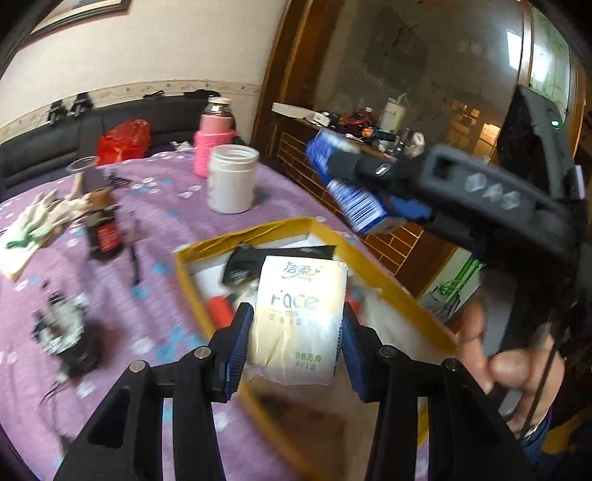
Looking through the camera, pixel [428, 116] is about 74.9cm away.
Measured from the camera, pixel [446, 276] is 87.5cm away.
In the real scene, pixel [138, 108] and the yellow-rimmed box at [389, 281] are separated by 153.7cm, point to point.
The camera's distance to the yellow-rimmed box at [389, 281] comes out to 30.1cm.
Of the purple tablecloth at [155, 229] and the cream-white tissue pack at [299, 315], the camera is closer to the cream-white tissue pack.
